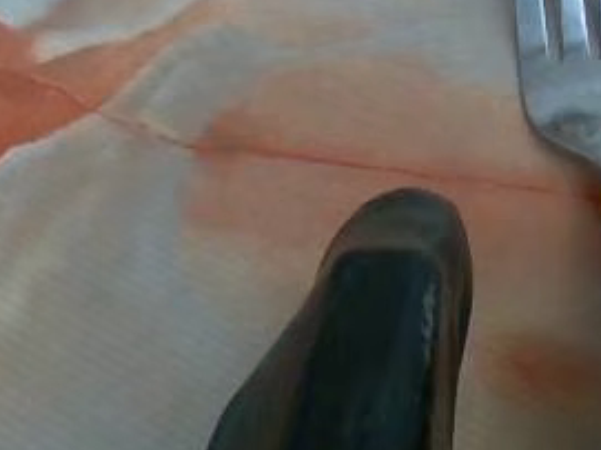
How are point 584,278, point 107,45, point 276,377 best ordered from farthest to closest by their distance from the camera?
point 107,45
point 584,278
point 276,377

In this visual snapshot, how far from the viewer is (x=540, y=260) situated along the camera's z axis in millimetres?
117

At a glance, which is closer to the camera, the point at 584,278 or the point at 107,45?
the point at 584,278

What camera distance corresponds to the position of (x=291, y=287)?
0.124m

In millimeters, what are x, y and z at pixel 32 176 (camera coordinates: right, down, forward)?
(-40, -7, 142)

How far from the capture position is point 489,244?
120 millimetres

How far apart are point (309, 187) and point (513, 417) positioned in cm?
4.5

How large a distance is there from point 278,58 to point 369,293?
7.5 cm

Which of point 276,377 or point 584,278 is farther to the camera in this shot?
point 584,278

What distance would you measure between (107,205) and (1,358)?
2.5 cm

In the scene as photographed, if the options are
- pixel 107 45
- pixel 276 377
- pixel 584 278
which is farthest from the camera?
pixel 107 45

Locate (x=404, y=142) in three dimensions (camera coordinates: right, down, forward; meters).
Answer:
(0.015, -0.012, 0.131)

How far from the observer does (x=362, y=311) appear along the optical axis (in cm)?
7.5

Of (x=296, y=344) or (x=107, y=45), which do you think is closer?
(x=296, y=344)

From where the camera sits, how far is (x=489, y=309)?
115 mm

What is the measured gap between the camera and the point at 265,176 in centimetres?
13.4

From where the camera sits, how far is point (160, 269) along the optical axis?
129 millimetres

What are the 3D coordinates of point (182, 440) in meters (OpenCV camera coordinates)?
(-0.014, 0.027, 0.116)

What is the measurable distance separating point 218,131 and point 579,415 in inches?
2.71

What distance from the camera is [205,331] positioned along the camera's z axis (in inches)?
4.85

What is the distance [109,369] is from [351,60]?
58 millimetres

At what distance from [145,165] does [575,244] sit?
0.065m

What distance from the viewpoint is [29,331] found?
0.422 ft
